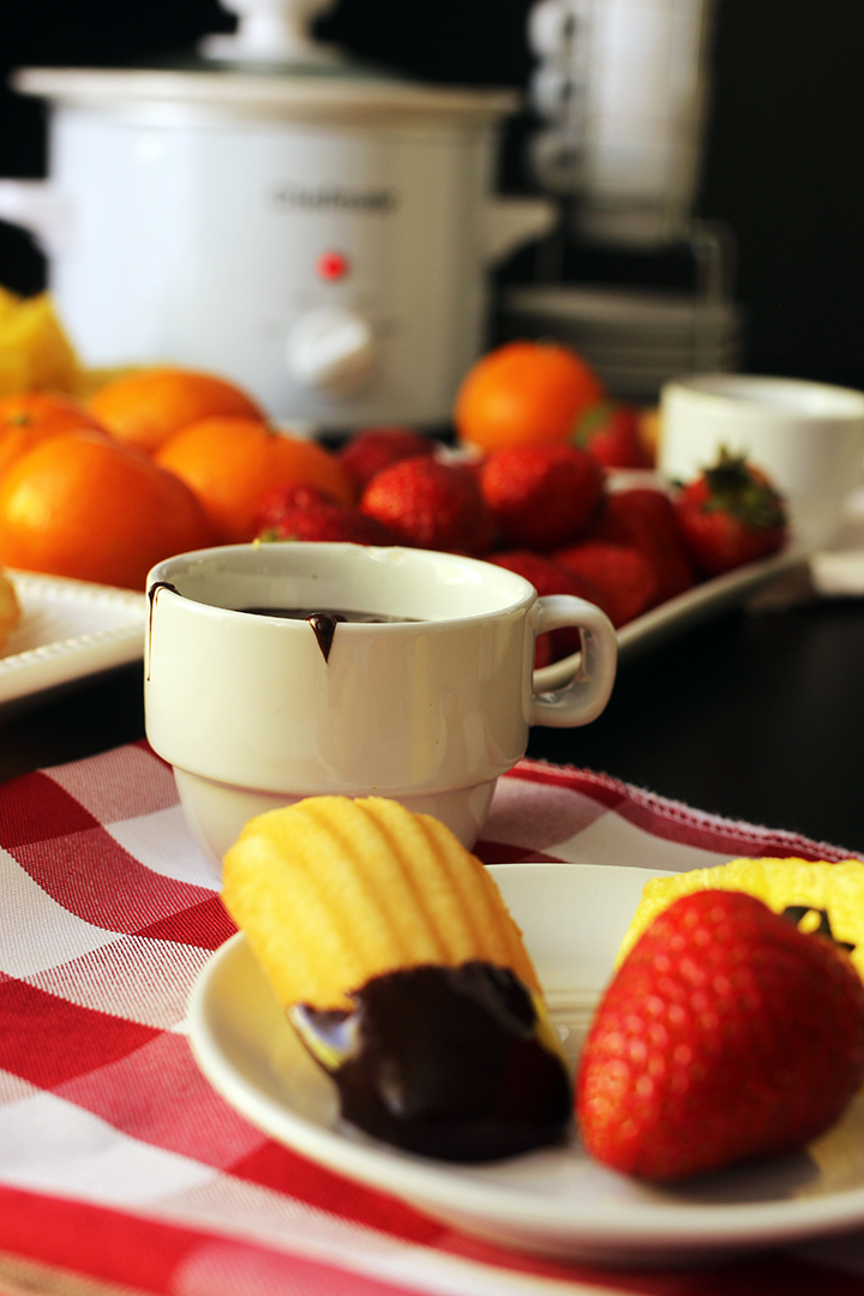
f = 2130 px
Question: Give me the direct distance from the madeleine cookie located at 402,976 to the white ceramic mug located at 359,691. Answer in mm. Number only.
Answer: 85

Question: Give me the direct distance from the point at 677,1050 to the orange fruit located at 247,468. Answer in mm. Number only.
Answer: 333

Question: Give me the direct distance from the point at 154,135 to the slow cooker lid located at 264,93. Answer in mm. Number only.
Answer: 50

Question: Give me the direct distance from the point at 667,165 to the point at 1,1091. Answer in mm. Number only.
Answer: 700

Question: Relative to the camera, is the slow cooker lid located at 264,93 nearer than the white ceramic mug located at 359,691? (Y/N)
Answer: N

Question: Find the distance between the orange fruit located at 247,468 and the camera. Answer in mm. Number only.
Answer: 650

Question: Give me the depth of the madeleine cookie located at 402,976. Answer in mm. Number only.
Answer: 373

Question: What distance separates the point at 1,1091 from the camera in mm? Number only.
Answer: 392

